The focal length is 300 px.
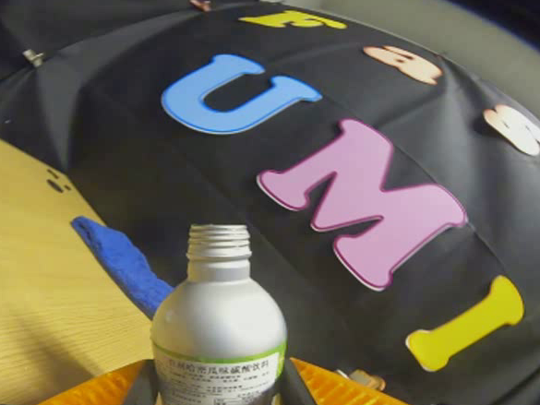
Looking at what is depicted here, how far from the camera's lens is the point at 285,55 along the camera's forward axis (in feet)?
2.564

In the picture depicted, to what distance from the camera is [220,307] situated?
10.7cm

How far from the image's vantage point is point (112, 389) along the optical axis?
86 mm

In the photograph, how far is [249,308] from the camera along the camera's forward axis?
4.37 inches

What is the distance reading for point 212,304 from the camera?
107mm

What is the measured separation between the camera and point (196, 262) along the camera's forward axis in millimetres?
118

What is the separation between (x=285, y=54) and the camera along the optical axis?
2.562 feet

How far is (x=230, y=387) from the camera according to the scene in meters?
0.096
